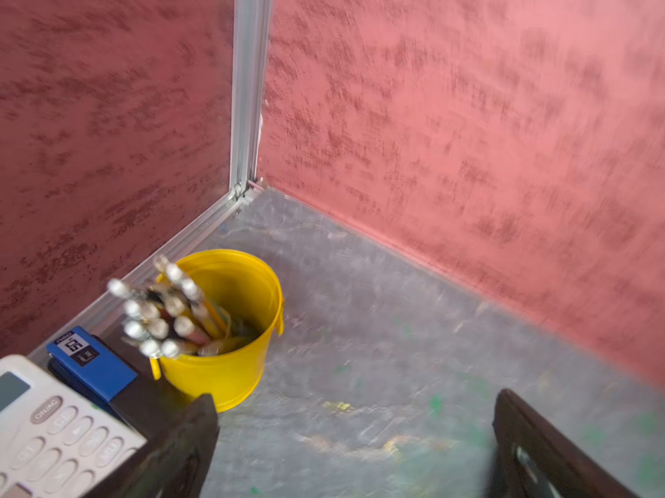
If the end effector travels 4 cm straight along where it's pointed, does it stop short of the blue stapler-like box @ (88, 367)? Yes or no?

yes

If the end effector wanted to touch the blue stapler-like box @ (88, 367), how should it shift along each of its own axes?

It's 21.3 cm to the left, 9.3 cm down and 9.6 cm forward.

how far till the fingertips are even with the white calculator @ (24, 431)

5.9 cm.

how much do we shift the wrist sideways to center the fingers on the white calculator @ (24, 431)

23.4 cm to the left or so.

